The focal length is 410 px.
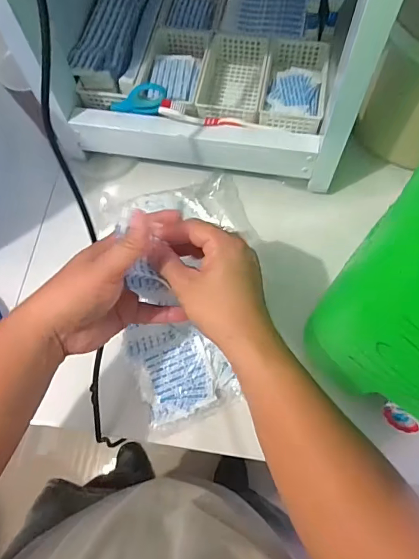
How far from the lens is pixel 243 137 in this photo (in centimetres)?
49.2

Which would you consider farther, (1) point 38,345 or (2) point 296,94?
(2) point 296,94

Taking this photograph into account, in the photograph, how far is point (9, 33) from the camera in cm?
39.3

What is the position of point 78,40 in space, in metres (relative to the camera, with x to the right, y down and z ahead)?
(-0.160, -0.293, 0.505)

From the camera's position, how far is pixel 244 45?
53.6 centimetres

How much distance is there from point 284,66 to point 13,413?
508mm

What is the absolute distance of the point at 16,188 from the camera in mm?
650

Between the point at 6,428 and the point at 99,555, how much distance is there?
117 millimetres

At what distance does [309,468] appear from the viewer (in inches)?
12.44

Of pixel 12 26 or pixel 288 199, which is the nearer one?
pixel 12 26

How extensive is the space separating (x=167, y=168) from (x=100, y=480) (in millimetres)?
591

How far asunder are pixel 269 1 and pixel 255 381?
0.49 metres

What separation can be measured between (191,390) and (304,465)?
17.0cm

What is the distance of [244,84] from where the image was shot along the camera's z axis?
53.8 cm

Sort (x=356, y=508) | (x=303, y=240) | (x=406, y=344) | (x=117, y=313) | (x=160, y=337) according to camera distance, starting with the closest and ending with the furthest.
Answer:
(x=406, y=344), (x=356, y=508), (x=117, y=313), (x=160, y=337), (x=303, y=240)

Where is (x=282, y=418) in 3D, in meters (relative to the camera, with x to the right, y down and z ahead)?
(0.057, 0.109, 0.323)

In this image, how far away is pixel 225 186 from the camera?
0.55 m

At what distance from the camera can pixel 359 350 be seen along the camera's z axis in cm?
32.9

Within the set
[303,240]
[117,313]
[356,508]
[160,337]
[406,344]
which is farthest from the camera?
[303,240]

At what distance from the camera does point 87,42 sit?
19.98 inches

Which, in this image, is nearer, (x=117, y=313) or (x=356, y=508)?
(x=356, y=508)

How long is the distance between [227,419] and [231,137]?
32.7cm

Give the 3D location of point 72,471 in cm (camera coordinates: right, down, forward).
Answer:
(-83.4, 116.9, 251.4)
